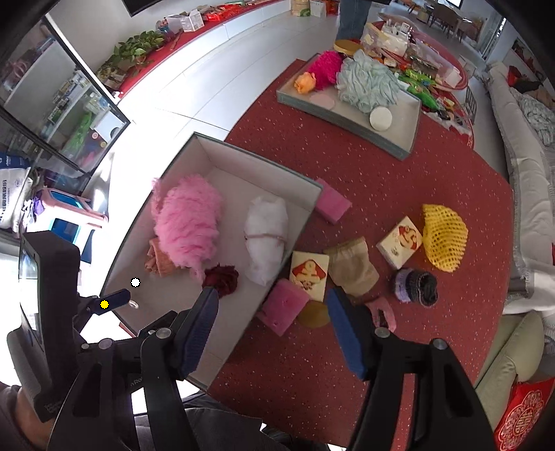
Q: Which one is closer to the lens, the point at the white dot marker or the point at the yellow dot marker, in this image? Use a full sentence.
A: The nearer to the camera, of the point at the white dot marker and the point at the yellow dot marker, is the point at the yellow dot marker.
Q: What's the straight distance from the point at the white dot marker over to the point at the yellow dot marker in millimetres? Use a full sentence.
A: Taking depth into account, the point at the white dot marker and the point at the yellow dot marker are 150 mm apart.
